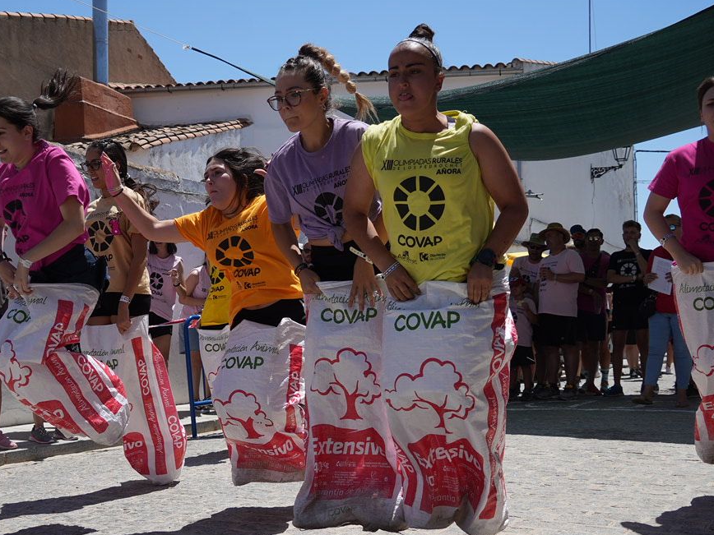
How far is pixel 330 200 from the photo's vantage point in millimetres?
4251

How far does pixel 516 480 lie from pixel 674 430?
315cm

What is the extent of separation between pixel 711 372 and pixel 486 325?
1.99 m

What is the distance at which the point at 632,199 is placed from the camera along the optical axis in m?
41.7

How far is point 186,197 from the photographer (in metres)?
13.9

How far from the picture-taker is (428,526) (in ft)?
11.9

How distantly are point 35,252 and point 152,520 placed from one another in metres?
1.47

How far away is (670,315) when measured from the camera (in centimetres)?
1098

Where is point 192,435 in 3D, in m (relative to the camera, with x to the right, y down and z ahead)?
(-1.57, 1.61, 9.29)

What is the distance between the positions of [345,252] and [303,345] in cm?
53

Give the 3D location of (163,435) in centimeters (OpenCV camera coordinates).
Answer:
(-118, 102, 590)

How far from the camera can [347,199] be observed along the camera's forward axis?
4038 millimetres

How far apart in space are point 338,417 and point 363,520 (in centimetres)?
44

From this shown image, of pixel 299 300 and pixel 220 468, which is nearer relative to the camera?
pixel 299 300

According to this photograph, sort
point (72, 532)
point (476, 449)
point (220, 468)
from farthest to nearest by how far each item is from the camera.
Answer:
1. point (220, 468)
2. point (72, 532)
3. point (476, 449)

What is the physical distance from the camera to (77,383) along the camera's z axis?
5065 millimetres

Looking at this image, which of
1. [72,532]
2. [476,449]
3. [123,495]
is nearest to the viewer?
[476,449]

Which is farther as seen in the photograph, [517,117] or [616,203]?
[616,203]

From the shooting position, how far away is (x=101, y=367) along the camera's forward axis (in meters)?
5.30

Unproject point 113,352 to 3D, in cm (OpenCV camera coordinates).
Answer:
(-160, 56, 639)

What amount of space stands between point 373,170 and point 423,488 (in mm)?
1249

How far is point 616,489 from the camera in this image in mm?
5534

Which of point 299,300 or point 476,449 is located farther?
point 299,300
